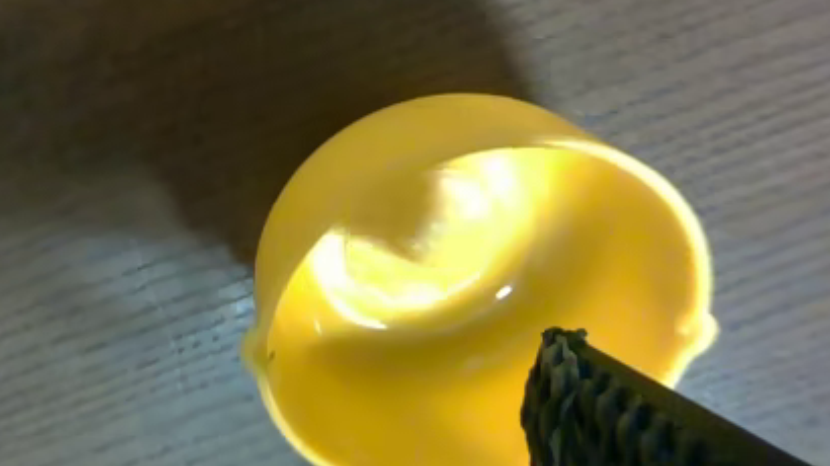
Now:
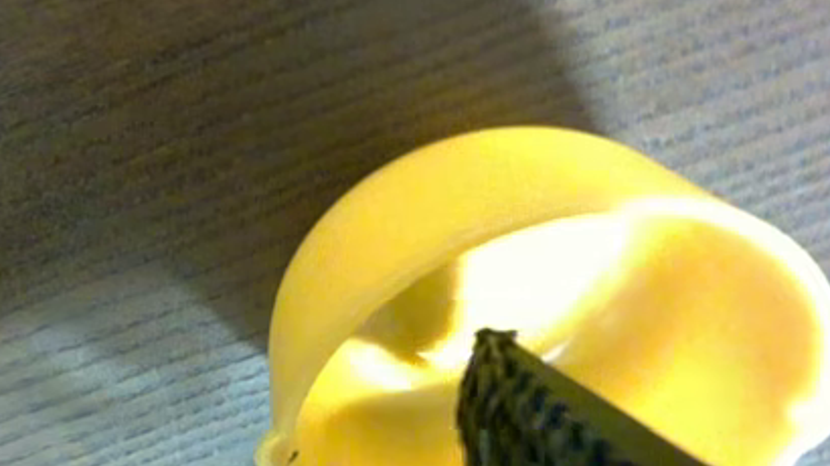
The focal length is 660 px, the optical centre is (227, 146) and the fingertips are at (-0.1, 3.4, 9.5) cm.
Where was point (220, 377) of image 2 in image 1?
[217, 315]
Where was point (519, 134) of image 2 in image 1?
[462, 97]
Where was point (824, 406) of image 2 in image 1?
[704, 320]
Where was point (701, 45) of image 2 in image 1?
[622, 33]
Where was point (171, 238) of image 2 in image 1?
[174, 193]
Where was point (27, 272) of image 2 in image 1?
[54, 220]
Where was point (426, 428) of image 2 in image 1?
[389, 354]
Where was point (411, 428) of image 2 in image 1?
[376, 354]
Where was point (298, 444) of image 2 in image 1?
[275, 345]
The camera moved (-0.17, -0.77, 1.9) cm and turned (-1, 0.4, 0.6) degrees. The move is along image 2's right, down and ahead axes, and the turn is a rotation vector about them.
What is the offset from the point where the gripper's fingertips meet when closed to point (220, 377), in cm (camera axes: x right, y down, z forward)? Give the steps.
Same point in image 1: (217, 315)
Lens distortion: small
Without the rotation = (217, 315) rotated by (1, -0.4, -0.6) degrees = (214, 303)
Parallax in y = 303 - 377 = -74 px
Pixels from centre = 303 - 146 = 157 px
Depth = (focal length * move down - pixels from centre * move ahead) / parallax = (660 * (-0.77) - 157 * 1.9) / (-74) = (-508.2 - 298.3) / (-74) = -806.5 / (-74) = 10.9 cm
Right of the camera = (x - centre x) * depth / focal length = (220 - 227) * 10.9 / 660 = -0.1 cm
Down from the camera = (y - centre y) * depth / focal length = (377 - 146) * 10.9 / 660 = 3.8 cm
Offset = (right, down, depth) - fingertips = (-0.1, 3.8, 10.9) - (-0.1, 3.4, 9.5) = (0.0, 0.4, 1.4) cm
Between the fingers? maybe
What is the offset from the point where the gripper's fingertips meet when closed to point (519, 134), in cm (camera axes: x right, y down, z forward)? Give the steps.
Same point in image 1: (462, 97)
Lens distortion: small
Without the rotation = (462, 97) rotated by (1, -0.4, -0.6) degrees = (457, 83)
Parallax in x = 457 - 519 = -62 px
Pixels from centre = 457 - 227 = 230 px
Depth = (focal length * move right - pixels from centre * move ahead) / parallax = (660 * (-0.17) - 230 * 1.9) / (-62) = (-112.2 - 437) / (-62) = -549.2 / (-62) = 8.9 cm
Right of the camera = (x - centre x) * depth / focal length = (519 - 227) * 8.9 / 660 = 3.9 cm
Down from the camera = (y - centre y) * depth / focal length = (134 - 146) * 8.9 / 660 = -0.2 cm
Offset = (right, down, depth) - fingertips = (3.9, -0.2, 8.9) - (-0.1, 3.4, 9.5) = (4.0, -3.6, -0.6) cm
Between the fingers? no
